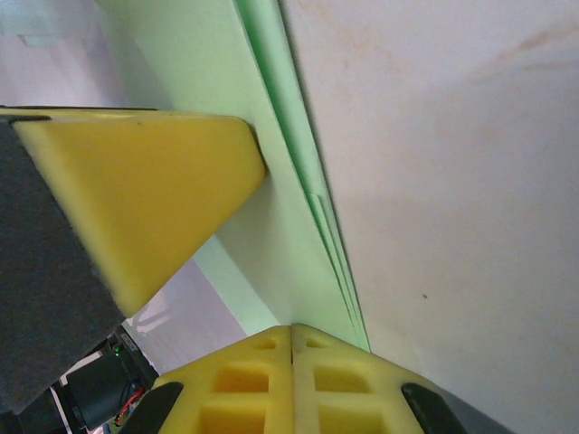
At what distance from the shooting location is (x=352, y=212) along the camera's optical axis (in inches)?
2.52

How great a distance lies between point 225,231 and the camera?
0.107m

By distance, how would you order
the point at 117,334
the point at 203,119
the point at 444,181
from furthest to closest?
the point at 117,334, the point at 203,119, the point at 444,181

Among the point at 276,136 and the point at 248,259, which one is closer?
the point at 276,136

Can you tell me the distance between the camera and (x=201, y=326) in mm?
163

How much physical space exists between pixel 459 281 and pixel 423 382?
2.4 cm

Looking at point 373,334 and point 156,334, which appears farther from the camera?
point 156,334

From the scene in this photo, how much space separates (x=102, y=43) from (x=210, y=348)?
134 millimetres

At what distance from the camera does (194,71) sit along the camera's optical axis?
8.8 cm

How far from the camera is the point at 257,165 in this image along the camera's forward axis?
7.7 cm

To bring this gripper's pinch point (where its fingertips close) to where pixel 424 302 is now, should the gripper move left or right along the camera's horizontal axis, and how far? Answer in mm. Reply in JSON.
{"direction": "right", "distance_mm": 21}

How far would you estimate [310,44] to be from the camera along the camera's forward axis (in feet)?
0.190

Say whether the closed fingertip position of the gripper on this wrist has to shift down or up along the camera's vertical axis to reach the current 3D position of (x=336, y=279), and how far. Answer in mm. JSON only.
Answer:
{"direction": "up", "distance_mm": 21}

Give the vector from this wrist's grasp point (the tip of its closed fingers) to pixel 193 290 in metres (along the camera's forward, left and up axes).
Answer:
(0.061, 0.042, 0.002)

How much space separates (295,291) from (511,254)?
0.173 ft

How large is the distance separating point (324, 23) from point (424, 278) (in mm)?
43

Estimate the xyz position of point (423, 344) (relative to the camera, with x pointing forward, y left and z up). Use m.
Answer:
(0.062, -0.024, -0.022)

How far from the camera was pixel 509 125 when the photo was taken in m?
0.040

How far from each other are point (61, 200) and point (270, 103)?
4.0 cm

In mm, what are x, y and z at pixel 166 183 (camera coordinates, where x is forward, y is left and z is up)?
(62, 21, 6)

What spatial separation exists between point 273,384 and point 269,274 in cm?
3.6

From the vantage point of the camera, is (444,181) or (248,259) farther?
(248,259)

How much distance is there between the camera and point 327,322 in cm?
8.2

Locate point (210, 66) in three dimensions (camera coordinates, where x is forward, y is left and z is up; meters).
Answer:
(0.082, 0.018, 0.035)

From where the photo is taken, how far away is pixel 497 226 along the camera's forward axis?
45mm

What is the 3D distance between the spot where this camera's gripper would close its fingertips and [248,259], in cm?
2.6

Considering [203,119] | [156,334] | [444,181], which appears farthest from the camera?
[156,334]
